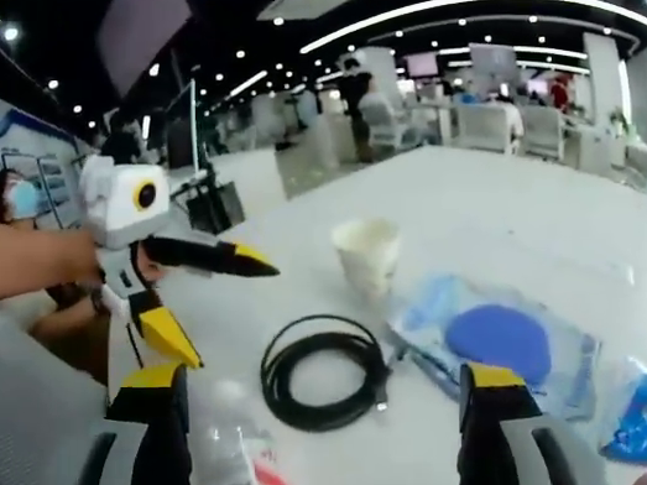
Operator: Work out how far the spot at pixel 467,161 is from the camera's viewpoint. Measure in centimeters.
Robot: Approximately 72.2 cm.
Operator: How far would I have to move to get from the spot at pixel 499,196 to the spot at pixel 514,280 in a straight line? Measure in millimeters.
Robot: Approximately 290 mm.
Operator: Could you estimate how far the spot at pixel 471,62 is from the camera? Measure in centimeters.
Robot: Approximately 214.5 cm.
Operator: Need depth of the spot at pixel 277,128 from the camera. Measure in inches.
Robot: Approximately 185.4 in.
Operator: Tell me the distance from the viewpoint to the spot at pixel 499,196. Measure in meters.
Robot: Approximately 0.464 m.
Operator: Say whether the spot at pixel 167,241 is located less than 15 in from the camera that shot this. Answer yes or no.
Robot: Yes.
